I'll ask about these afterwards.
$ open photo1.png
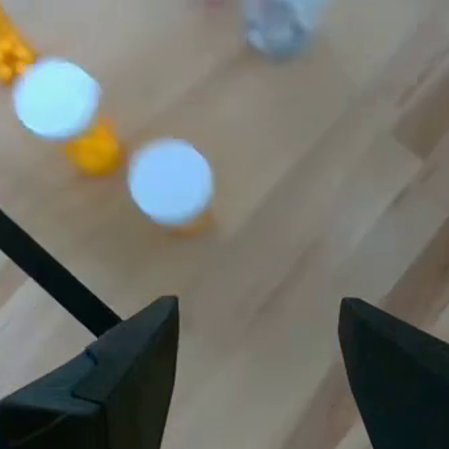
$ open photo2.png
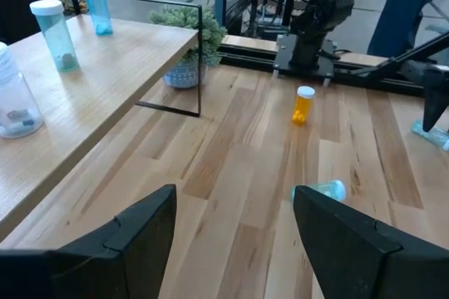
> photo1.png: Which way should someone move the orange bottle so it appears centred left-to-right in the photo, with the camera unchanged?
right
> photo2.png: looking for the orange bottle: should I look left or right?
right
